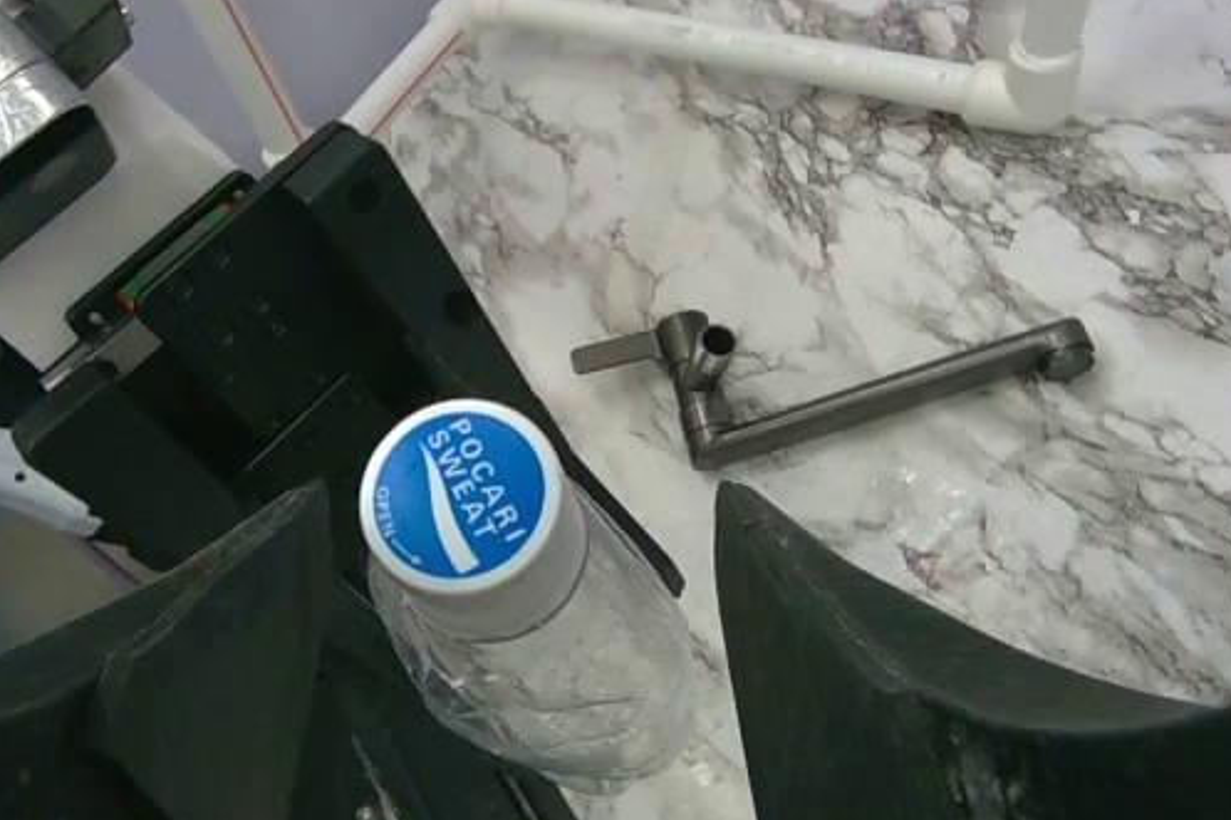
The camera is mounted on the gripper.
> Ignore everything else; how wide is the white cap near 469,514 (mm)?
~28 mm
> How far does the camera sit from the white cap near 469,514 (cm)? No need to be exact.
~14 cm
